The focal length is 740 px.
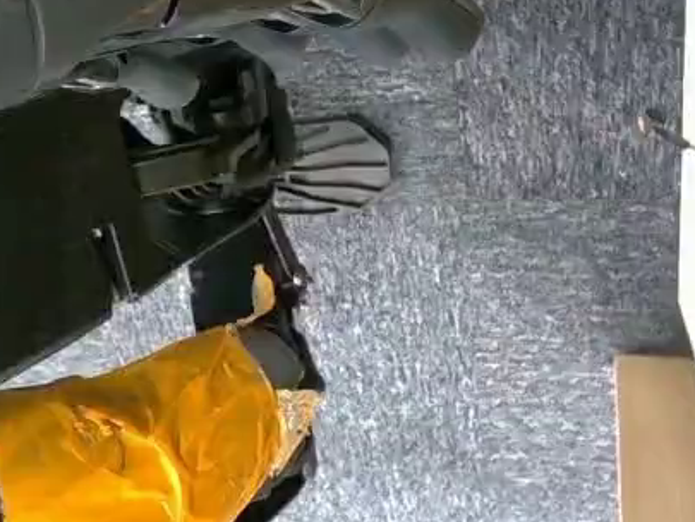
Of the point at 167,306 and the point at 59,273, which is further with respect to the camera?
the point at 167,306

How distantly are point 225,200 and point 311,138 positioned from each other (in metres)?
0.418

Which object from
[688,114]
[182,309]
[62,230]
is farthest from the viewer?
[182,309]

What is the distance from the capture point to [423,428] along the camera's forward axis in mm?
909

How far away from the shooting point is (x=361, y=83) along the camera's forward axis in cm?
71.1

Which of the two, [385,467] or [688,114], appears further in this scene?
[385,467]

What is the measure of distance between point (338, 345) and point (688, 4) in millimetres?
496

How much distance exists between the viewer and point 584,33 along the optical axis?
0.645m

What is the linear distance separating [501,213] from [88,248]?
538mm

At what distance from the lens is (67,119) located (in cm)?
25.2

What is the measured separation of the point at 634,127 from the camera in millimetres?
676

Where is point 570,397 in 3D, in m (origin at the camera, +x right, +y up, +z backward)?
(0.245, -0.151, -0.836)

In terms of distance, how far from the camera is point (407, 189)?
29.78 inches

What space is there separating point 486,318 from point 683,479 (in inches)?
9.84

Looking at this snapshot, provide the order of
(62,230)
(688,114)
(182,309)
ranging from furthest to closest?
(182,309), (688,114), (62,230)

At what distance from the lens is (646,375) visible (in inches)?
29.71

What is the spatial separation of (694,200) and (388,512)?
1.897ft

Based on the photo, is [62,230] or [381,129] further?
[381,129]

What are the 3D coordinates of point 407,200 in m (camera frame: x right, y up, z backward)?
(0.060, 0.062, -0.762)

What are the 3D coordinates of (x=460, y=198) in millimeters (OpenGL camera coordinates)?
(111, 63, -748)

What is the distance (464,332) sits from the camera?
826mm

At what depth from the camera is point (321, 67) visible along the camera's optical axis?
710 millimetres

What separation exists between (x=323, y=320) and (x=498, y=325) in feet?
0.649
